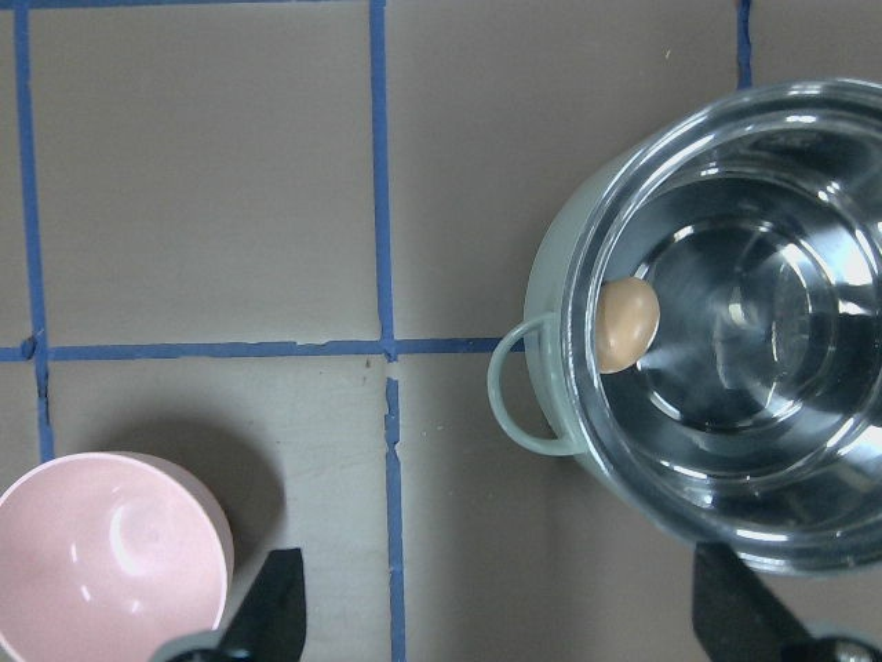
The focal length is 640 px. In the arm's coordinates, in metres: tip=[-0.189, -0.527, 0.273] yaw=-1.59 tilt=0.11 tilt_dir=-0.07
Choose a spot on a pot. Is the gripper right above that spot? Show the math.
Pot: at (739, 433)
Where the gripper would land: (464, 417)
Error right in the image ~ 0.169 m
Error up in the image ~ -0.007 m
Image right, in the arm's axes = (cos(yaw), sin(yaw)) = (cos(-1.59), sin(-1.59)) = (-0.019, -1.000)
Image up, in the arm's axes = (-sin(yaw), cos(yaw)) = (1.000, -0.019)
Move = error right * image right + error up * image up = 0.169 * (-0.019, -1.000) + (-0.007) * (1.000, -0.019) = (-0.010, -0.169) m
New position = tip + move = (-0.189, -0.527) + (-0.010, -0.169) = (-0.199, -0.696) m
Length of the move = sqrt((-0.010)**2 + (-0.169)**2) = 0.169 m
Lined up (within 0.02 m)? 0.169 >= 0.02, so no
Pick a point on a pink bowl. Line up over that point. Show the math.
Pink bowl: at (117, 541)
Where the gripper would land: (464, 417)
Error right in the image ~ -0.239 m
Error up in the image ~ -0.081 m
Image right, in the arm's axes = (cos(yaw), sin(yaw)) = (cos(-1.59), sin(-1.59)) = (-0.019, -1.000)
Image up, in the arm's axes = (-sin(yaw), cos(yaw)) = (1.000, -0.019)
Move = error right * image right + error up * image up = -0.239 * (-0.019, -1.000) + (-0.081) * (1.000, -0.019) = (-0.076, 0.241) m
New position = tip + move = (-0.189, -0.527) + (-0.076, 0.241) = (-0.265, -0.286) m
Length of the move = sqrt((-0.076)**2 + 0.241**2) = 0.253 m
Already lined up (within 0.02 m)? 0.253 >= 0.02, so no
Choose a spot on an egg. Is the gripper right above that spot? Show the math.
Egg: at (626, 323)
Where the gripper would land: (464, 417)
Error right in the image ~ 0.090 m
Error up in the image ~ 0.062 m
Image right, in the arm's axes = (cos(yaw), sin(yaw)) = (cos(-1.59), sin(-1.59)) = (-0.019, -1.000)
Image up, in the arm's axes = (-sin(yaw), cos(yaw)) = (1.000, -0.019)
Move = error right * image right + error up * image up = 0.090 * (-0.019, -1.000) + 0.062 * (1.000, -0.019) = (0.060, -0.091) m
New position = tip + move = (-0.189, -0.527) + (0.060, -0.091) = (-0.129, -0.618) m
Length of the move = sqrt(0.060**2 + (-0.091)**2) = 0.109 m
Lined up (within 0.02 m)? 0.109 >= 0.02, so no
